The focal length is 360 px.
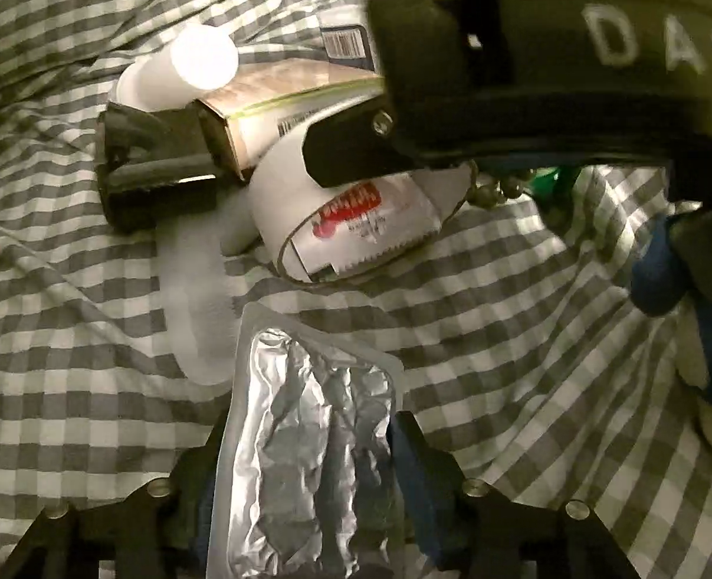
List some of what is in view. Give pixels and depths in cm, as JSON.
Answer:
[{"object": "foil blister pack", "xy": [311, 442], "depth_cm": 9.7}]

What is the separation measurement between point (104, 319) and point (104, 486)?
6.3 cm

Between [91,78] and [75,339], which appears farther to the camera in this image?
[91,78]

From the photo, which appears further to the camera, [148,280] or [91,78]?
[91,78]

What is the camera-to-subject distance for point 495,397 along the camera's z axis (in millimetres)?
147

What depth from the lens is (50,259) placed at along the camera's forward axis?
0.120 metres

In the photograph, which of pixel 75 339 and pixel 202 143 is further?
pixel 202 143

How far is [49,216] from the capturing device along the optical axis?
12.9 cm

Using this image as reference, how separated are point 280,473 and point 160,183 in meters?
0.119

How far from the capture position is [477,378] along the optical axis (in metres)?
0.151

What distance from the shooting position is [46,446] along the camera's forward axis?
8.2cm

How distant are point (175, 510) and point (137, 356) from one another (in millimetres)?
65

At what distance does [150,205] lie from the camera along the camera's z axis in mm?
132

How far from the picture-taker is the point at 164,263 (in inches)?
5.21

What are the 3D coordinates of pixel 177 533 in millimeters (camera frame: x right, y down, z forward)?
(-37, 52, 58)

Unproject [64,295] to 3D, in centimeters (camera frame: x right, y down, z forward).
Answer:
(-11.8, -0.1, 11.3)

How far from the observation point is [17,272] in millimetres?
111

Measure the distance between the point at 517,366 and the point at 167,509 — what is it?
153 mm
